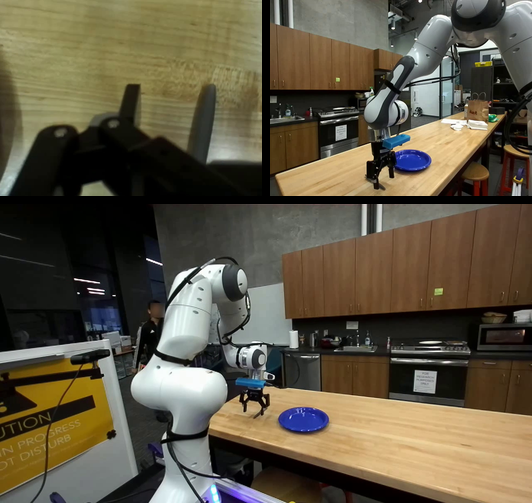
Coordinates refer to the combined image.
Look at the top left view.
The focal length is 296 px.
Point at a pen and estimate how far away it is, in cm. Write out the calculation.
Pixel: (204, 122)
Edges: (192, 121), (213, 124)
Apparent size = sqrt((213 - 192)^2 + (124 - 121)^2) = 21 px
Physical size ≈ 1.3 cm
Distance = focal length * physical size / apparent size = 296 * 1.3 / 21 = 18.3 cm
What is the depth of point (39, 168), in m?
0.089
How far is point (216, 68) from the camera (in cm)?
18.5
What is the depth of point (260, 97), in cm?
19.0
